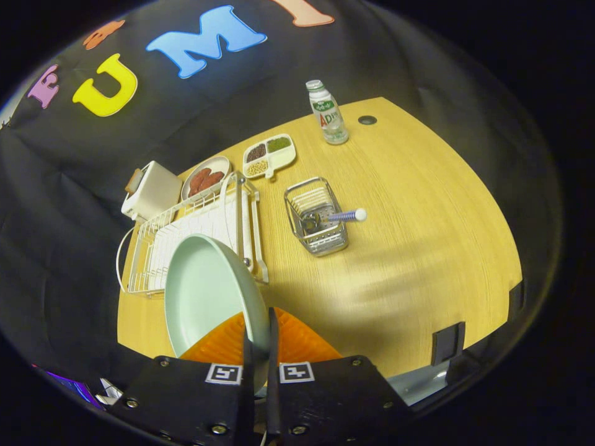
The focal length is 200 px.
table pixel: 419,248
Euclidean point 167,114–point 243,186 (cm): 49.8
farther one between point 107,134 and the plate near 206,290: point 107,134
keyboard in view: NO.
